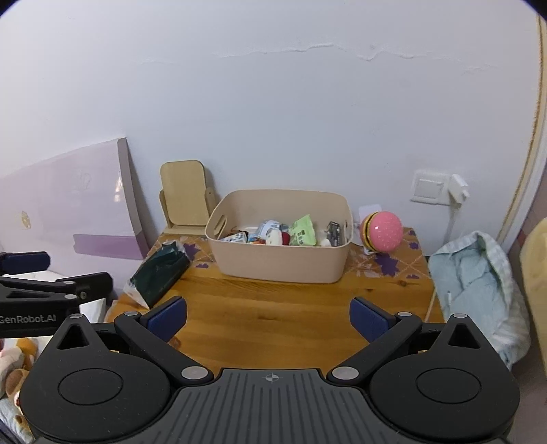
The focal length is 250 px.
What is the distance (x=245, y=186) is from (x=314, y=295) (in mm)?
322

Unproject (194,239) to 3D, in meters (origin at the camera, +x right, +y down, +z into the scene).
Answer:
(-0.177, 0.006, 0.629)

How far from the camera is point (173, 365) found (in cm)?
5.9

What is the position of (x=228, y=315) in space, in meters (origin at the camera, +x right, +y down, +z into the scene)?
(-0.067, 0.145, 0.460)

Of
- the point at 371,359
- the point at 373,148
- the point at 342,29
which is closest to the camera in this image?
the point at 371,359

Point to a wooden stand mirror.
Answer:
(184, 198)

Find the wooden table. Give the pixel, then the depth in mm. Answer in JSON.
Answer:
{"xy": [273, 300], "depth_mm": 486}

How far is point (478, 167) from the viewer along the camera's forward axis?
50.3 centimetres

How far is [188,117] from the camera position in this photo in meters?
0.549

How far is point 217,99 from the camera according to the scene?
51.8 centimetres

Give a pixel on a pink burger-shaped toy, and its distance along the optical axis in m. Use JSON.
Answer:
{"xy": [383, 232], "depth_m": 0.506}

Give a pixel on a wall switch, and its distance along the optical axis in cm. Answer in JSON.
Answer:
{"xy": [429, 186], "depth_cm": 56.6}

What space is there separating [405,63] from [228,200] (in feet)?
1.747

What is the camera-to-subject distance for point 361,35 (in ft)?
1.280

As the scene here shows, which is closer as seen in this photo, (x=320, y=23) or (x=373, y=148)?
(x=320, y=23)

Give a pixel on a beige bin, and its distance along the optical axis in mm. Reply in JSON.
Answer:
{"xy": [283, 259], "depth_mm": 481}

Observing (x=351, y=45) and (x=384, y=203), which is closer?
(x=351, y=45)

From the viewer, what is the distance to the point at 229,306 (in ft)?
1.562

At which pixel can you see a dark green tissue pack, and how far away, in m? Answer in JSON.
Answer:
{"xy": [157, 273], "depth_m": 0.488}

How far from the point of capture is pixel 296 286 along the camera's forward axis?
0.512m

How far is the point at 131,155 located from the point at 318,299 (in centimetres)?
60.6

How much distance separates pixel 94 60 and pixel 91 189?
0.393 m

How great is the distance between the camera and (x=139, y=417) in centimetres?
3.8
